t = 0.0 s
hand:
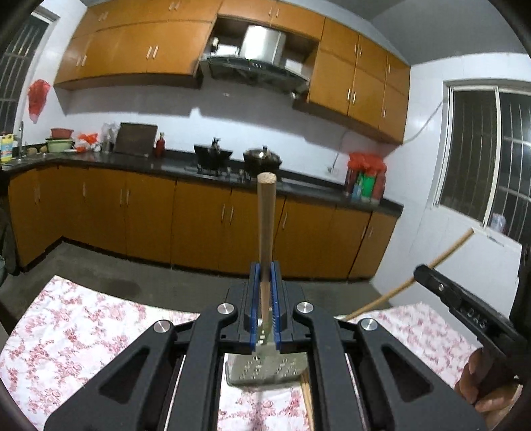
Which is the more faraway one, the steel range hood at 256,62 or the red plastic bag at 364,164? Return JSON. {"answer": "red plastic bag"}
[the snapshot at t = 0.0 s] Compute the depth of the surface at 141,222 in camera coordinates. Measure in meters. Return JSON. {"answer_m": 1.28}
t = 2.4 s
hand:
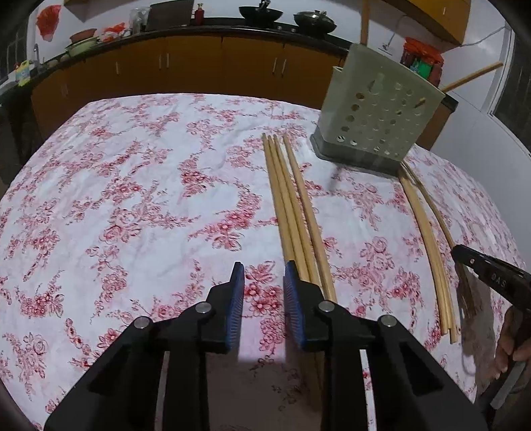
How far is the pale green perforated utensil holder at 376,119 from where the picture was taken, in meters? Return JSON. {"answer_m": 0.19}
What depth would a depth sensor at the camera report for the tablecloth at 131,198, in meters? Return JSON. {"answer_m": 0.15}
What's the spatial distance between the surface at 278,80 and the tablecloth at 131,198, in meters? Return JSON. {"answer_m": 1.32}
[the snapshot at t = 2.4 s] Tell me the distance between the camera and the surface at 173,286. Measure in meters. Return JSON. {"answer_m": 0.12}
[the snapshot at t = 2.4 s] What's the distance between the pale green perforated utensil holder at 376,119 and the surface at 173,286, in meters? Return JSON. {"answer_m": 0.25}
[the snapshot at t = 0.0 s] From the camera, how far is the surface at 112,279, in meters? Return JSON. {"answer_m": 1.12}
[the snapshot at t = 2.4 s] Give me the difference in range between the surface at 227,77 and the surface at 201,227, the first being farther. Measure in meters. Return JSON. {"answer_m": 0.96}
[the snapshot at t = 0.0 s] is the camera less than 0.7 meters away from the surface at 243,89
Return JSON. {"answer": false}
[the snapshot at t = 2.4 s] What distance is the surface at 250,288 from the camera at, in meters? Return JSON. {"answer_m": 0.13}
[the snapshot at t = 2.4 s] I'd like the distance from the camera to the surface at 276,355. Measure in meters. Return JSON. {"answer_m": 0.10}
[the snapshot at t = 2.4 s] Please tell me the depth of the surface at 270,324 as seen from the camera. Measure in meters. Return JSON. {"answer_m": 0.11}
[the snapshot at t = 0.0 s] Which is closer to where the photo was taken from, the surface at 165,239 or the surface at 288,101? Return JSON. {"answer": "surface at 165,239"}
